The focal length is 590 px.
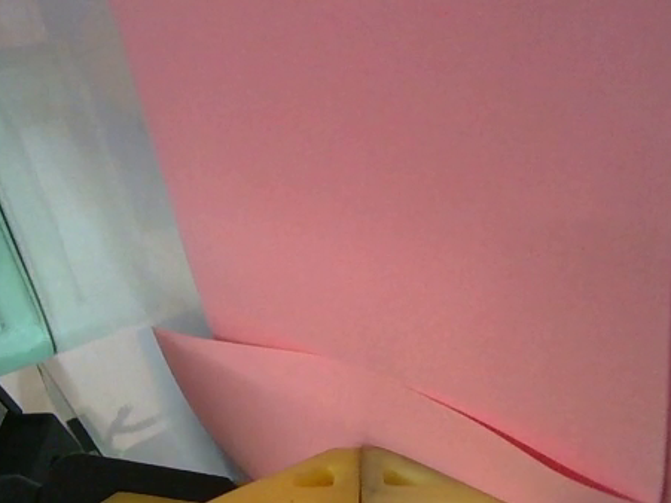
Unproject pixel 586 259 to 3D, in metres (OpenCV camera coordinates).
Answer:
(0.022, 0.001, 0.051)

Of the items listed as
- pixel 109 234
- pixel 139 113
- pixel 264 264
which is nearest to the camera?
pixel 264 264

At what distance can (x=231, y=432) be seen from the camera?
0.460 ft

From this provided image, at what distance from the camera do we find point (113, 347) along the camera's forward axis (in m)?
0.259

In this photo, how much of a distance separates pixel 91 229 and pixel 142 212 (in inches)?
2.70

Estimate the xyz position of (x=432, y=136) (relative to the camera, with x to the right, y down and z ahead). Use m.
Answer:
(0.010, -0.012, 0.061)

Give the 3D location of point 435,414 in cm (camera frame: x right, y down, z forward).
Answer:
(1.3, 2.1, 7.5)

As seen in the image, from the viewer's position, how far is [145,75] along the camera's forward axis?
0.114m

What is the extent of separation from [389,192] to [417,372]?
24mm

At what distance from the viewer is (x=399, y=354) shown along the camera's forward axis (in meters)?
0.078

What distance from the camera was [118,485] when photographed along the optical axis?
0.121 m

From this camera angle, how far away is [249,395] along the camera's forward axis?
12.1 cm

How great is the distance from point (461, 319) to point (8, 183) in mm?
373

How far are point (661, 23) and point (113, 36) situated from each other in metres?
0.114

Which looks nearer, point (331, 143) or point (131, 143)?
point (331, 143)

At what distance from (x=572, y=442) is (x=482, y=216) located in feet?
0.083

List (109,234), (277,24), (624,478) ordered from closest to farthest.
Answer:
(624,478)
(277,24)
(109,234)

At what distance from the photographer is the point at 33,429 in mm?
152

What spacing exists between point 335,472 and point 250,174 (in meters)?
0.047

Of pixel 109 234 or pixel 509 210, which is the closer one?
pixel 509 210

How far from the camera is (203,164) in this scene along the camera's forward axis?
0.106 m

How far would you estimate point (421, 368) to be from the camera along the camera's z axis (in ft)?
0.245
